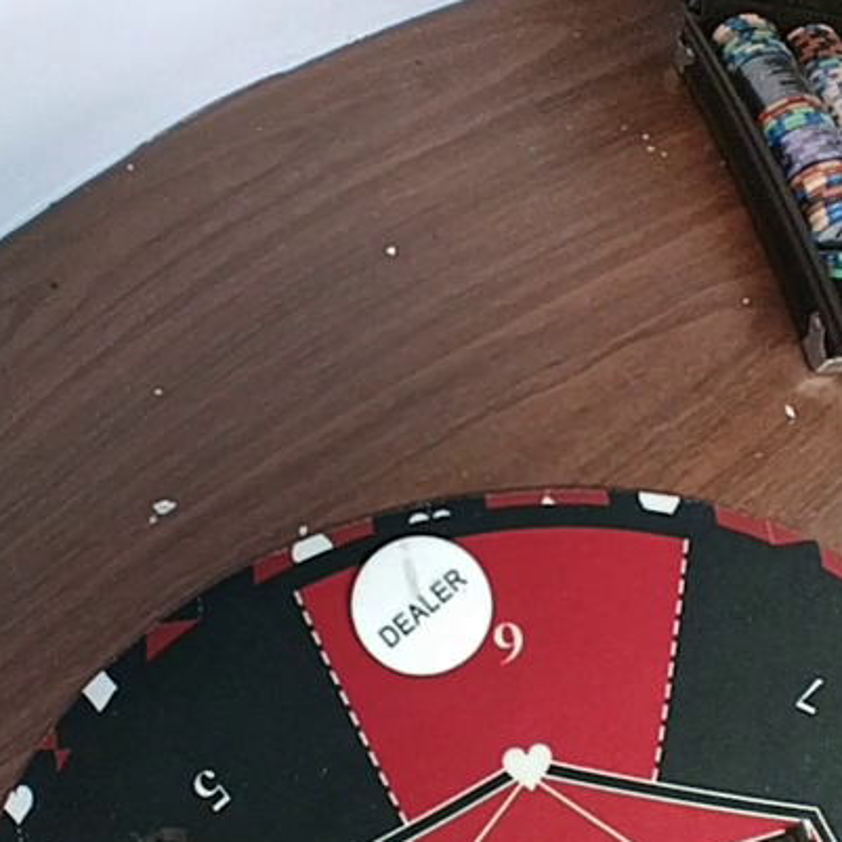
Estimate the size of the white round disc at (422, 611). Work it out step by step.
True size: about 4.8 cm
Edge pixels: (422, 536), (422, 677)
Size in pixels = 677 - 536 = 141 px
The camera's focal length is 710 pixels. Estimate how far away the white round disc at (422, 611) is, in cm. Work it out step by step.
Distance = focal length * true size / size in pixels = 710 * 4.8 / 141 = 24.2 cm
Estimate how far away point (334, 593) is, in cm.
24.0
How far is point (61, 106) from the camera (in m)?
0.251
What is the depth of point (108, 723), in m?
0.223
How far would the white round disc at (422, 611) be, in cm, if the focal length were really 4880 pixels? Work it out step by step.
Distance = focal length * true size / size in pixels = 4880 * 4.8 / 141 = 166.1 cm
